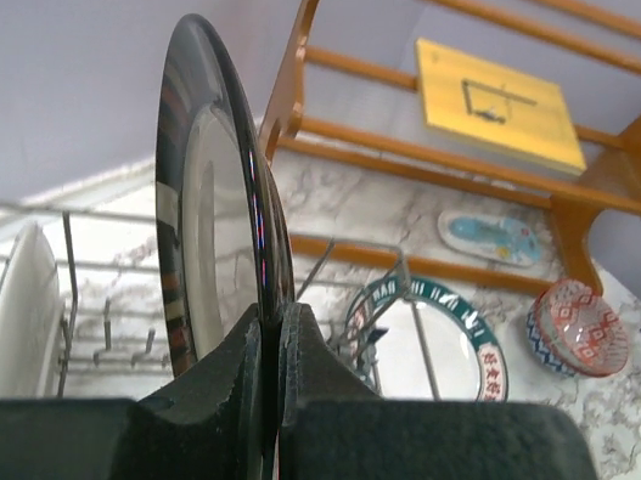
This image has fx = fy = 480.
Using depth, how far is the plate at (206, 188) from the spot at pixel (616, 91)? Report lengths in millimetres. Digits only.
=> 680
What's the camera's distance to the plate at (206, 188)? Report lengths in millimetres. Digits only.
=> 208
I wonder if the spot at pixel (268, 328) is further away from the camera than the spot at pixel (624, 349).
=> No
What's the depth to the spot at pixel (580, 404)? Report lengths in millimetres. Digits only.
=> 585
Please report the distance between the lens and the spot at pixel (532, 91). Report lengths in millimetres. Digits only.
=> 629
